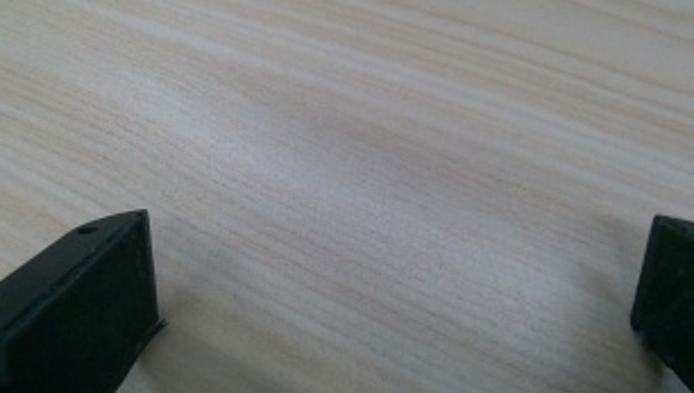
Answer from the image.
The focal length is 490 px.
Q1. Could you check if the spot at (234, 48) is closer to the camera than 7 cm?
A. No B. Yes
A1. A.

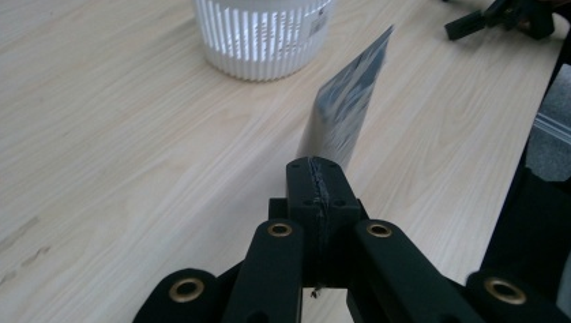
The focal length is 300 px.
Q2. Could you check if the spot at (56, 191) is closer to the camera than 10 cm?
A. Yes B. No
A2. B.

